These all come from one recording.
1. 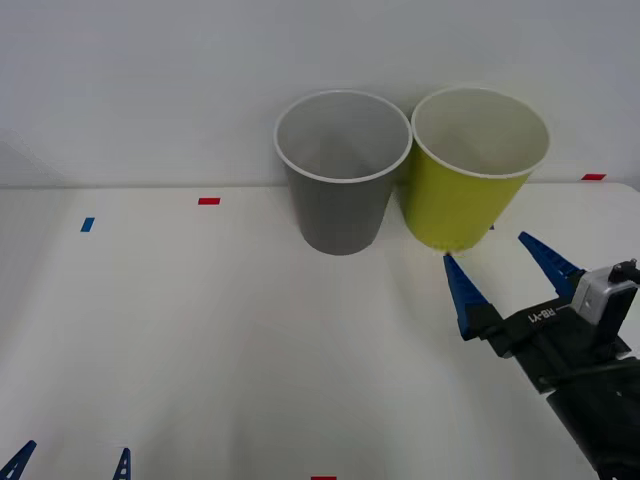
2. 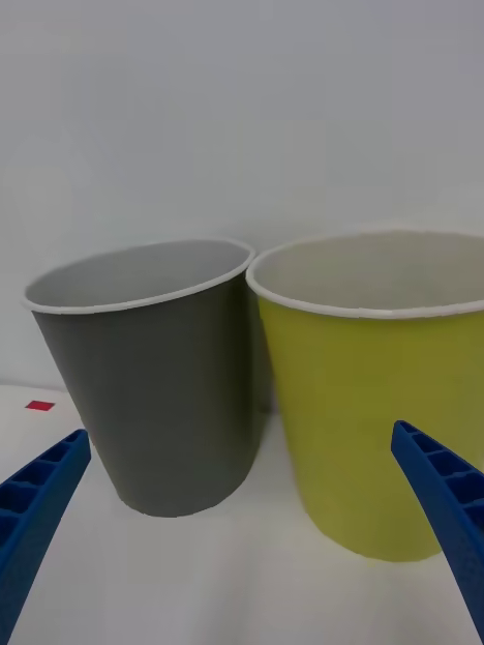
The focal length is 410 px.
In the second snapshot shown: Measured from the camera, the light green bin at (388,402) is 25.1 cm away.
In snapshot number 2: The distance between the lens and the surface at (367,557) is 33.4 cm.
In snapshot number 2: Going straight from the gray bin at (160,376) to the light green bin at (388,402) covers 16.6 cm.
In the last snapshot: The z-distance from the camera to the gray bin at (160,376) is 31.6 cm.
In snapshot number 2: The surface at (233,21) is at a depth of 35.7 cm.
